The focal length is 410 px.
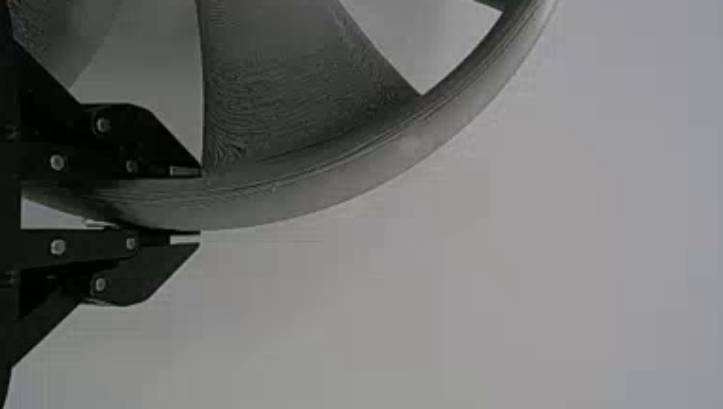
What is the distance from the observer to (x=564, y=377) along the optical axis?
0.711ft

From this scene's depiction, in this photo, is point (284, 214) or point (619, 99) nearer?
point (284, 214)

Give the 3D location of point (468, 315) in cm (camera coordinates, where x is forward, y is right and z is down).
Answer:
(22.2, 5.8, 6.0)

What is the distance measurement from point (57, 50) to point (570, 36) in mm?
252

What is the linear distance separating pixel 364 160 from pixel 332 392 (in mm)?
161

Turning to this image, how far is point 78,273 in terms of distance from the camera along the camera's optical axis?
0.108 meters

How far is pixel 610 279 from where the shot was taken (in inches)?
8.54

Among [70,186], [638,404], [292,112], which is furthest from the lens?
[638,404]

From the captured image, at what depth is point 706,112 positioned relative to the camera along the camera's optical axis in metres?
0.216

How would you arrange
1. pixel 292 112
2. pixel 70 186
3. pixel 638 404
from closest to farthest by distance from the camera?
1. pixel 70 186
2. pixel 292 112
3. pixel 638 404

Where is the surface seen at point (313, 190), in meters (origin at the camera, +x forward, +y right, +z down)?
(0.116, -0.014, -0.004)

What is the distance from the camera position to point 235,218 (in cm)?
12.0

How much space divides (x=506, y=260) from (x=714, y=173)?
4.71 inches

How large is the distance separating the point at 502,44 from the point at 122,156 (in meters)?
0.117

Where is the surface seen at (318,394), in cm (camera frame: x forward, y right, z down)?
(22.6, -2.4, 10.6)

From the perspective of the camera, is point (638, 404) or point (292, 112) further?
point (638, 404)

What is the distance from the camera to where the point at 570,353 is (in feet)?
0.712

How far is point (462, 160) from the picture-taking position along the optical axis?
8.87 inches

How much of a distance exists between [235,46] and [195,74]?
116mm

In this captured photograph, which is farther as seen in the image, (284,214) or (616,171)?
(616,171)

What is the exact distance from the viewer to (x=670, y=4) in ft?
0.721

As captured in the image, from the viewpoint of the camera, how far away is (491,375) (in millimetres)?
220

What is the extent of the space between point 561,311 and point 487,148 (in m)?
0.097
